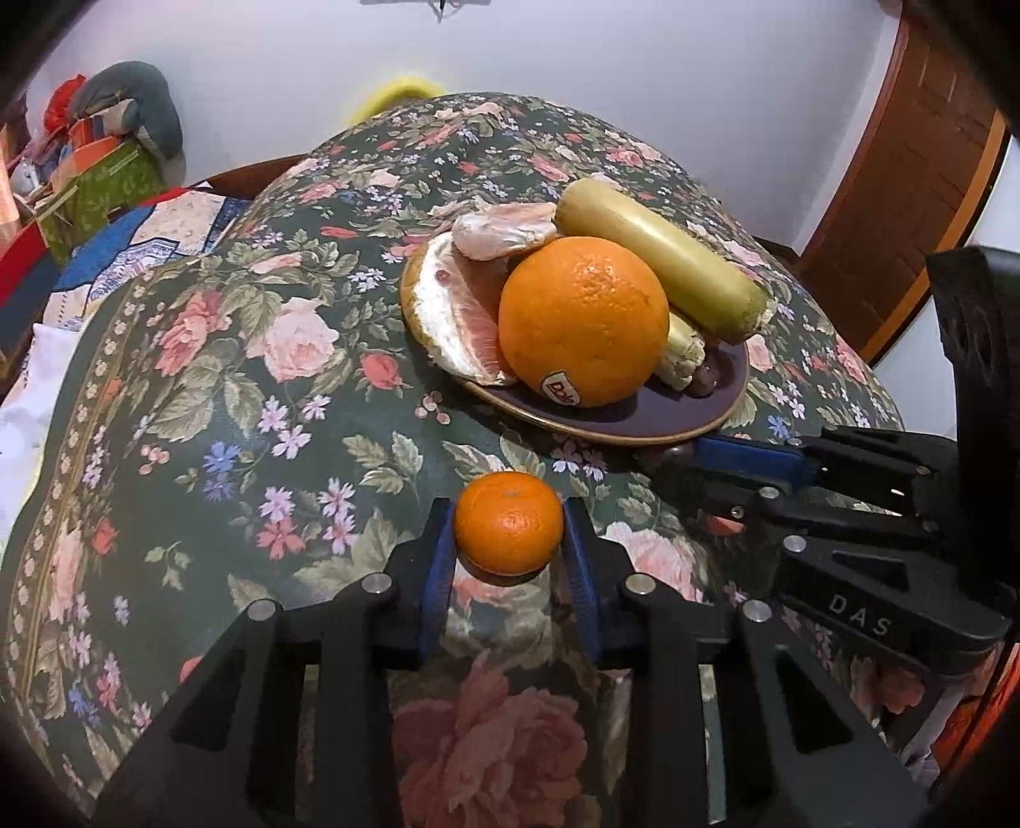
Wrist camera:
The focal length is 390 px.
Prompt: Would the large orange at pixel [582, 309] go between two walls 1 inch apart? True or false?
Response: False

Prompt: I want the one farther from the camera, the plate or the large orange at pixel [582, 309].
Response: plate

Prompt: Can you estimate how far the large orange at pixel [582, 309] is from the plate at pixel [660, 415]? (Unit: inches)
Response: 2.8

